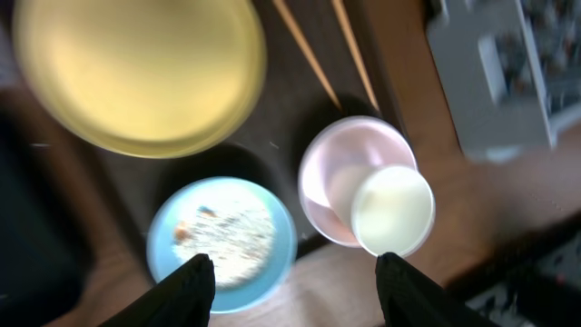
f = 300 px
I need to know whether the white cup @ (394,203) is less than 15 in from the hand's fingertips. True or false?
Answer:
true
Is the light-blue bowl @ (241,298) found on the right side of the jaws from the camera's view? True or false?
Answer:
false
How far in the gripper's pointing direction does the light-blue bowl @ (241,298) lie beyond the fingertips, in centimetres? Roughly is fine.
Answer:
12 cm
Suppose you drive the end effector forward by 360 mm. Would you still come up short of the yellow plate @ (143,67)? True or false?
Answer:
false
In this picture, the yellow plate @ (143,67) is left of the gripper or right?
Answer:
left
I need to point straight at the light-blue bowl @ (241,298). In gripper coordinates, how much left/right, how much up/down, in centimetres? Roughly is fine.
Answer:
left: 5 cm, down: 16 cm
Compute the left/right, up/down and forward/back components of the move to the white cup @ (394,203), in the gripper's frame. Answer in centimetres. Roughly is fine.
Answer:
right: 9 cm, down: 7 cm, forward: 14 cm
